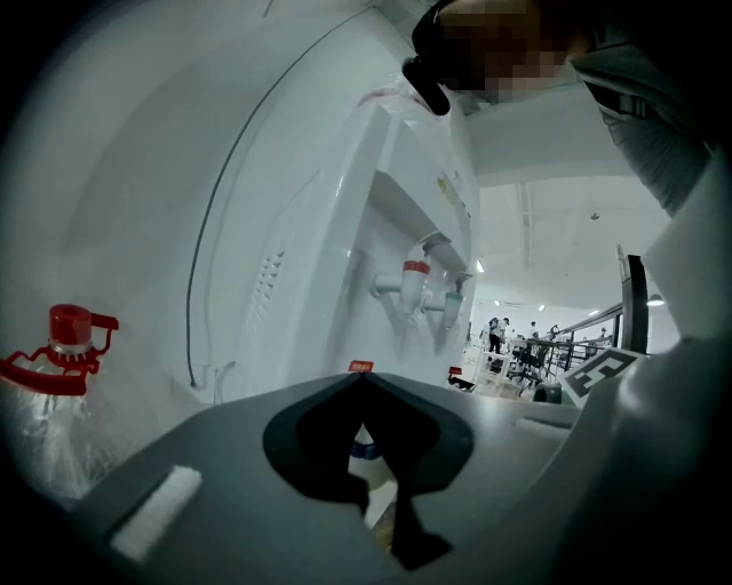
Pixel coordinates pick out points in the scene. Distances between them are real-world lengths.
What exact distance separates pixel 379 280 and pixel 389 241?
0.050 metres

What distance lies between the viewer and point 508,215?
2607mm

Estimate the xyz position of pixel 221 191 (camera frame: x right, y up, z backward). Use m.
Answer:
(-0.268, 0.187, -0.237)

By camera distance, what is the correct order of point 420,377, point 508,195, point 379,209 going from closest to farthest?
point 379,209
point 420,377
point 508,195

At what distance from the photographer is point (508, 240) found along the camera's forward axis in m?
3.110

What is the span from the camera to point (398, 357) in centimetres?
21.8

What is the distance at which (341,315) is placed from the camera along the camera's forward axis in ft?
0.505

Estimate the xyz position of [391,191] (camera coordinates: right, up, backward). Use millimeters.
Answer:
(24, 95, -148)

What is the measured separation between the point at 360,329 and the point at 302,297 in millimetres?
85

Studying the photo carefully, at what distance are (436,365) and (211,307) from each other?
1.415 ft

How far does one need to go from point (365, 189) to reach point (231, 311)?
29.0 cm

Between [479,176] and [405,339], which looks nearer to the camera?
[405,339]

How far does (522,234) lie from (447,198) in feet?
13.740

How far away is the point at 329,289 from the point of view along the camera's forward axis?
111mm

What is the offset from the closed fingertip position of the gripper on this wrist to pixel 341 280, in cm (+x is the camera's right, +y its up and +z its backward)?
(-2.5, 6.1, -0.7)

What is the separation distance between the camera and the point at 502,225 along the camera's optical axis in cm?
288.5

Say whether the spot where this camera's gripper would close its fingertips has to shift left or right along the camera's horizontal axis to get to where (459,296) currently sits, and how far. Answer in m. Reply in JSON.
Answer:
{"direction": "right", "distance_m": 0.117}

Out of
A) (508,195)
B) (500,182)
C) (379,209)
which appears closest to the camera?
(379,209)

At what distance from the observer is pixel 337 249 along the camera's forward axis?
11.3 centimetres

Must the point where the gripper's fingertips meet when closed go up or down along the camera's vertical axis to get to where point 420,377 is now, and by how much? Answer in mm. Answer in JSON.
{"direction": "down", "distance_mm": 91}

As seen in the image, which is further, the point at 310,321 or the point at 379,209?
the point at 379,209

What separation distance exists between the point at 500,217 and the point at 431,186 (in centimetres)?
389.5

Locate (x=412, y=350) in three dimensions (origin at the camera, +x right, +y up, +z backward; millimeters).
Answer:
(68, -85, -239)

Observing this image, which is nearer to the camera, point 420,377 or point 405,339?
point 405,339

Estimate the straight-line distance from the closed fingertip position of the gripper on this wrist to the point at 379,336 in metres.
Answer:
0.080

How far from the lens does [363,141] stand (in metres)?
0.116

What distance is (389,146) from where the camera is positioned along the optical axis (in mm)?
133
